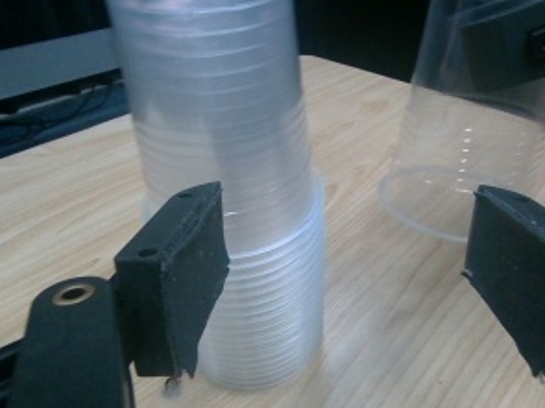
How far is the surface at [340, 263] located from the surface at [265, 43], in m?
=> About 0.170 m
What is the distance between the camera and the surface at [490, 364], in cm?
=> About 18.9 cm
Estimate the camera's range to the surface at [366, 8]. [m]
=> About 1.203 m
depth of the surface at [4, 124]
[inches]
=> About 72.5 in
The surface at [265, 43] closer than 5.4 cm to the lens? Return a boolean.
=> False
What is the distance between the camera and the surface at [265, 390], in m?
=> About 0.191 m
